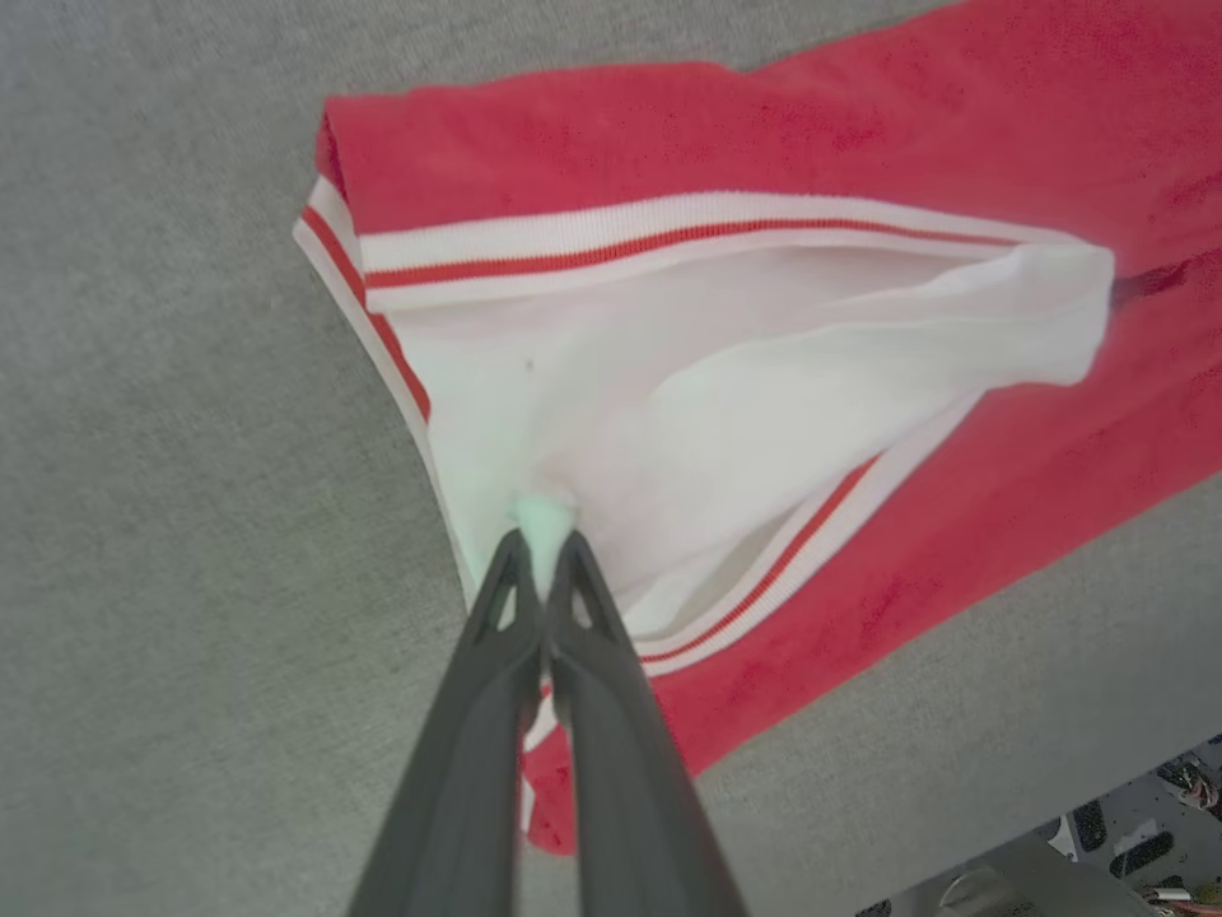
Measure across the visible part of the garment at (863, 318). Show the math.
True span ≈ 17.1 cm
Opposite edges: (822, 48), (913, 634)
Apparent span = √((913 - 822)² + (634 - 48)²) = 593 px
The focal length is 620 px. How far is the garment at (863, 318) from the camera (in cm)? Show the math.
Depth = focal length × true span / apparent span = 620 × 17.1 / 593 = 17.9 cm
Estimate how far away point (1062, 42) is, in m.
0.173
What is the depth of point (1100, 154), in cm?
17.7
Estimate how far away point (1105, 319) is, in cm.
17.8
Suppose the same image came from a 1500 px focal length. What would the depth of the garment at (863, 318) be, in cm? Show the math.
Depth = focal length × true span / apparent span = 1500 × 17.1 / 593 = 43.3 cm
